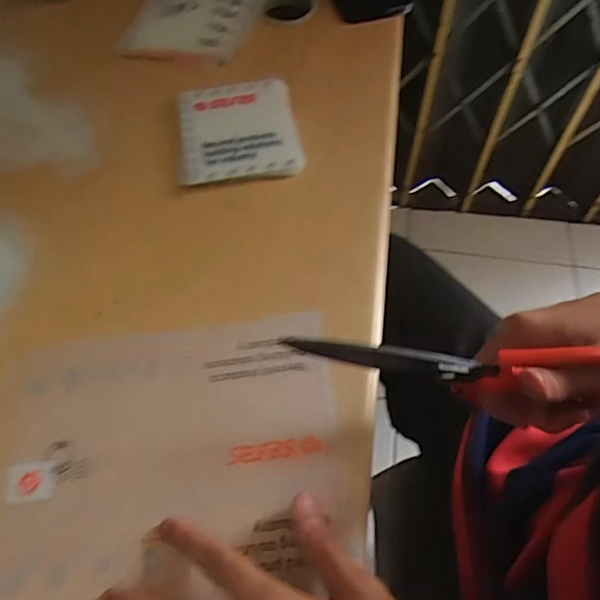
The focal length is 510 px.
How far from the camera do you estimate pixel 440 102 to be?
3.553ft

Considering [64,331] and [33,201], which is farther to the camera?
[33,201]

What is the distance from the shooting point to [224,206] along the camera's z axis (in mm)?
400

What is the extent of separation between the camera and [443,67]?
3.316ft

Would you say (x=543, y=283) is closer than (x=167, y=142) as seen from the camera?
No

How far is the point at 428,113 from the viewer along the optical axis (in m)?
1.083

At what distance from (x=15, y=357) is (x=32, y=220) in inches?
4.61

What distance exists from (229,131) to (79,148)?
0.437ft

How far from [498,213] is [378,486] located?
0.987m

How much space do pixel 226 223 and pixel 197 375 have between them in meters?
0.124

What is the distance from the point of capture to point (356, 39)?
498mm

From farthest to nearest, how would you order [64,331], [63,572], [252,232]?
[252,232]
[64,331]
[63,572]

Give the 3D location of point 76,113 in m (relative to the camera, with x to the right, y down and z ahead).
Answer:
(-0.202, -0.169, 0.453)

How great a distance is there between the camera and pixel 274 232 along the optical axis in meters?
0.392

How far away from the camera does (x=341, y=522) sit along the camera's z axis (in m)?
0.290

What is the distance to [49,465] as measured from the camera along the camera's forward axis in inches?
12.03

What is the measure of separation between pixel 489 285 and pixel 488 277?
2.7cm

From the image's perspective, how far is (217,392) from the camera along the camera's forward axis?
32.8cm

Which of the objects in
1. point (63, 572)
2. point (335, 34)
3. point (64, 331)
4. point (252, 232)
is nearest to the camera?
point (63, 572)

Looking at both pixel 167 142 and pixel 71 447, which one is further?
pixel 167 142

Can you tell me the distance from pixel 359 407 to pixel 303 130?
241mm

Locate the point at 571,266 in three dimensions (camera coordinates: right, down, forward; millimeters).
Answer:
(665, -84, 1258)

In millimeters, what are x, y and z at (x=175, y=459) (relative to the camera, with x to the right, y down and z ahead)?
(-74, 95, 308)
